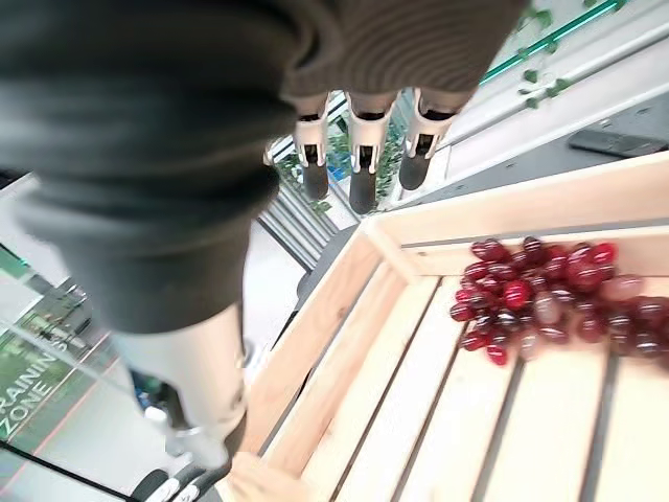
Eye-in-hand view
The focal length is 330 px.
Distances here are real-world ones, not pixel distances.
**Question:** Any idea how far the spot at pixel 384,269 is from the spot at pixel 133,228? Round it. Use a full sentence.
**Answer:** The Euclidean distance from the spot at pixel 384,269 to the spot at pixel 133,228 measures 0.39 metres.

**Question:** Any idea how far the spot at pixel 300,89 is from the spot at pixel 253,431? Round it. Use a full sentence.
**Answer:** The Euclidean distance from the spot at pixel 300,89 to the spot at pixel 253,431 measures 0.35 metres.

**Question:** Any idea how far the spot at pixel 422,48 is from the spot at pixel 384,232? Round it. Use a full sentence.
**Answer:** The Euclidean distance from the spot at pixel 422,48 to the spot at pixel 384,232 measures 0.36 metres.

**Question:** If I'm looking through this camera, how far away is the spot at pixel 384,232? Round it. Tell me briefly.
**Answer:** The depth of the spot at pixel 384,232 is 0.42 metres.

